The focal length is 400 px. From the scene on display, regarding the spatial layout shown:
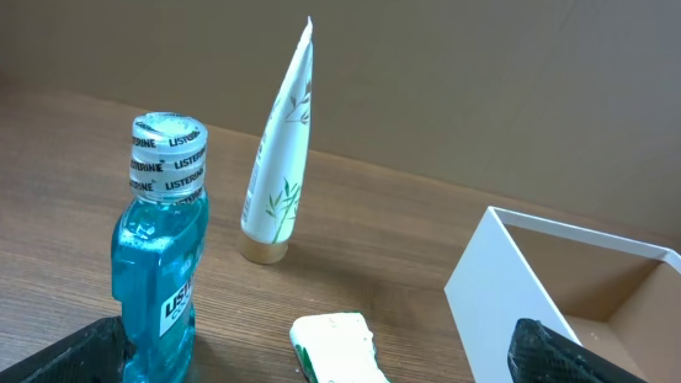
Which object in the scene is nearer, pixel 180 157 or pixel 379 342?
pixel 180 157

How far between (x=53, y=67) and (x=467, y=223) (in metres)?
0.632

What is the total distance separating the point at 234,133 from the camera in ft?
1.964

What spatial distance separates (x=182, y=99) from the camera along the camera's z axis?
1.917ft

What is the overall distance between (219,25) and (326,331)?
43.9 cm

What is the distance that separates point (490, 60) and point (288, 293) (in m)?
0.421

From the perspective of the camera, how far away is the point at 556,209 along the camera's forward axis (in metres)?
0.664

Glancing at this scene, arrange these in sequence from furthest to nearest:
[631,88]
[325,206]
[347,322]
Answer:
[631,88] > [325,206] > [347,322]

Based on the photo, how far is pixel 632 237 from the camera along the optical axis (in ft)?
2.128

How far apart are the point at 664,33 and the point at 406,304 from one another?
498 millimetres

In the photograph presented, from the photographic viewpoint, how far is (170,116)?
0.566ft

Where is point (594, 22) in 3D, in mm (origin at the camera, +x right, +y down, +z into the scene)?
(325, -217, 529)

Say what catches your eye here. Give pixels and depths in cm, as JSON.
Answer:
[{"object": "blue mouthwash bottle", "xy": [161, 270], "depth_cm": 16.7}, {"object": "white-and-green packet", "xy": [344, 367], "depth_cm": 25.5}, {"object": "white tube", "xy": [282, 147], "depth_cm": 31.3}]

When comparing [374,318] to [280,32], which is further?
[280,32]

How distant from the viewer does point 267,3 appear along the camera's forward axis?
518 millimetres

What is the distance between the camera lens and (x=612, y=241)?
38.0 centimetres

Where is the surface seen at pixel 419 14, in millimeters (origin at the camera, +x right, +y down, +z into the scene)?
(101, -230, 526)

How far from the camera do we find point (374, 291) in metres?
0.376
